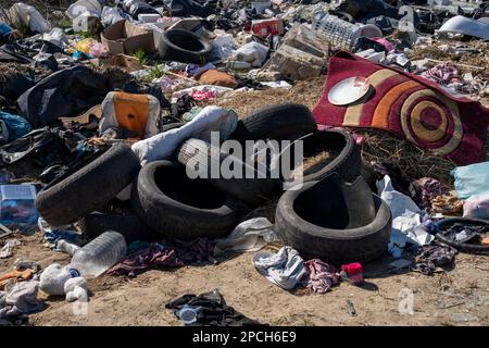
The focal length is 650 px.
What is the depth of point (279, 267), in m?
4.359
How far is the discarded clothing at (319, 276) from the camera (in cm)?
425.8
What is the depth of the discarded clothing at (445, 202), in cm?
541.8
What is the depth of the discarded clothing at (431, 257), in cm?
453.3
